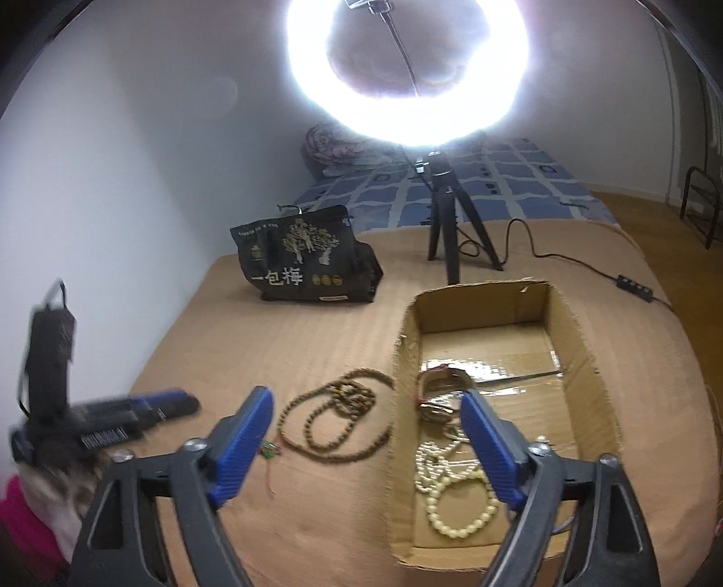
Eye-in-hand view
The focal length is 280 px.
1. What distance is there between the spot at (429, 362) and the spot at (432, 378) in inches?
1.2 inches or so.
2. How long would a straight line from the spot at (371, 299) to the spot at (501, 415) be in inches?
~9.8 inches
3. What's the z-distance of the spot at (251, 472) from the camera in inches?
10.1 inches from the camera.
4. camera to the spot at (501, 415) distance pls
Measure in inches.
Close to 9.1 inches.
5. How far into the scene is the spot at (432, 378), counting from the camera in inches?
Around 10.6 inches.
6. What is the depth value of the spot at (371, 299) in inches?
Maybe 16.2 inches.
